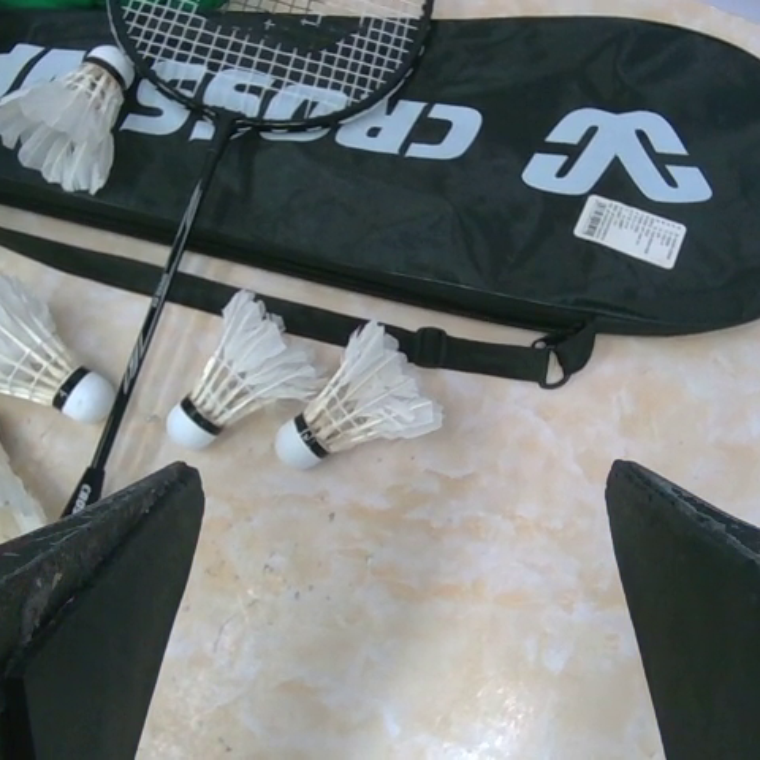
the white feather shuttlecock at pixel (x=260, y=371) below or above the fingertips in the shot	above
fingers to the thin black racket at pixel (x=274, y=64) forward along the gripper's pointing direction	34.5 centimeters
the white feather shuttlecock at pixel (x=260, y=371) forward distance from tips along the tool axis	14.4 centimeters
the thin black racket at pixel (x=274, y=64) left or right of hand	left
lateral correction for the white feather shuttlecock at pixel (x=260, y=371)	left: 7.6 centimeters
